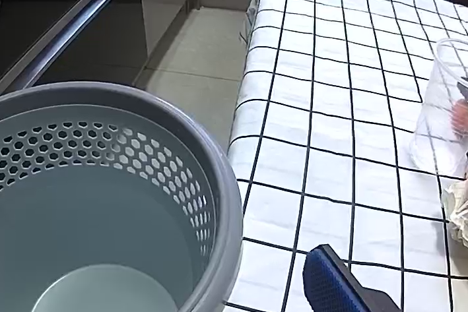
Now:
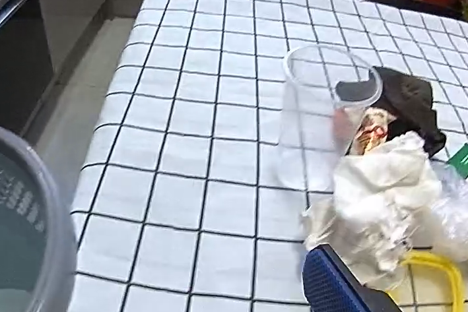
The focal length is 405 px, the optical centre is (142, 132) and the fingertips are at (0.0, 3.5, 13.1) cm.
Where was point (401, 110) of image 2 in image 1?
out of view
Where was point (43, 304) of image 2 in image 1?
[221, 270]
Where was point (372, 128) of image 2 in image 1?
out of view
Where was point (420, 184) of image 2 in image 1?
out of view
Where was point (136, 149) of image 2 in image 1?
[286, 125]
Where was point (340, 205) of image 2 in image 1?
out of view
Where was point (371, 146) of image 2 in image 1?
out of view
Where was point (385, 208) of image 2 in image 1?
out of view
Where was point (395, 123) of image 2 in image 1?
out of view
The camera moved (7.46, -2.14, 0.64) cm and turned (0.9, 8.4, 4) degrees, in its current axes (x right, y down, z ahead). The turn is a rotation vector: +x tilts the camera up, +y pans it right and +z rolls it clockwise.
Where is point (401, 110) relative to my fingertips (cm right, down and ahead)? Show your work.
Match in image 1: out of view, so can't triangulate
Estimated depth ≈ 28.5 cm
Right of the camera ≈ 21.3 cm
Down from the camera ≈ -1.8 cm
From the fingertips = (right, down, depth) − fingertips = (21.3, -1.8, 28.5) − (0.0, 3.5, 13.1) = (21.3, -5.3, 15.4) cm
Between the fingers? no
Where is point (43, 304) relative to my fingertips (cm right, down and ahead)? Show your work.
Match in image 1: (221, 270)
Lens distortion: too large to triangulate
Estimated depth ≈ 21.2 cm
Right of the camera ≈ -5.6 cm
Down from the camera ≈ 9.8 cm
From the fingertips = (right, down, depth) − fingertips = (-5.6, 9.8, 21.2) − (0.0, 3.5, 13.1) = (-5.6, 6.3, 8.1) cm
Between the fingers? no
